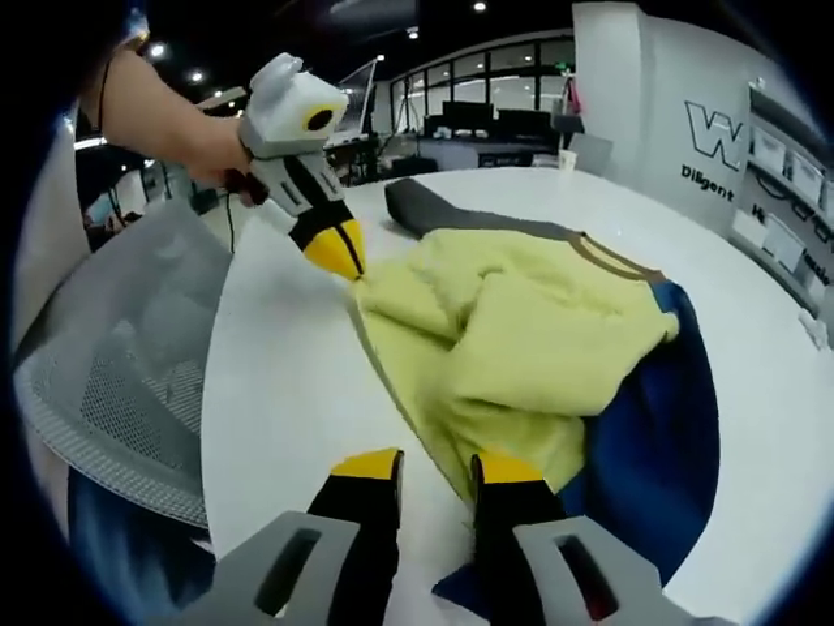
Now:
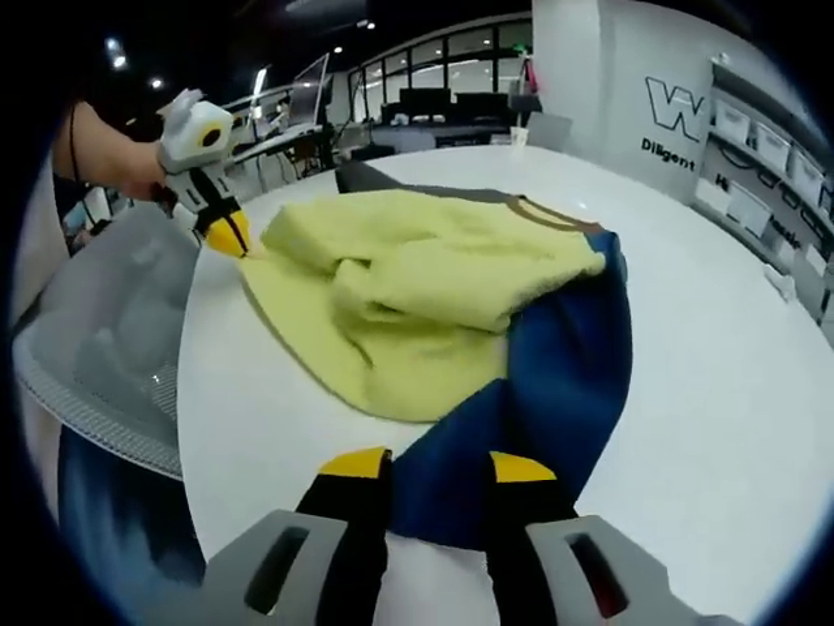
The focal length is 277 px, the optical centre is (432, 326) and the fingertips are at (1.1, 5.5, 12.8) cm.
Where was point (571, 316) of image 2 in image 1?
[647, 392]
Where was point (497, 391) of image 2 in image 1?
[580, 488]
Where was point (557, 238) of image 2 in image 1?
[623, 288]
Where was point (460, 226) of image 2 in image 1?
[527, 271]
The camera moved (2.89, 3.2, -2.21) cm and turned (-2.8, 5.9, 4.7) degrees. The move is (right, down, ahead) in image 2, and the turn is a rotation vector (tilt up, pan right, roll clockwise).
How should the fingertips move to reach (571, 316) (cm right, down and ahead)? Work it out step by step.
Same point in image 1: (647, 392)
Lens distortion: too large to triangulate
Depth by eye: about 15.4 cm
Right of the camera: about 8.5 cm
Down from the camera: about -0.6 cm
Offset = (right, down, depth) - fingertips = (8.5, -0.6, 15.4) - (1.1, 5.5, 12.8) = (7.4, -6.1, 2.6) cm
Would closing now pinch that exact spot? no
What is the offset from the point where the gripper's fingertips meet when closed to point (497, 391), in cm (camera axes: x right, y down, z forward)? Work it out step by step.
Same point in image 1: (580, 488)
Lens distortion: too large to triangulate
Depth by eye: about 13.7 cm
Right of the camera = (x - centre x) * depth / focal length = (497 - 432) * 13.7 / 277 = 3.2 cm
Down from the camera = (y - centre y) * depth / focal length = (391 - 326) * 13.7 / 277 = 3.2 cm
Offset = (right, down, depth) - fingertips = (3.2, 3.2, 13.7) - (1.1, 5.5, 12.8) = (2.1, -2.3, 0.9) cm
Would closing now pinch that exact spot? no
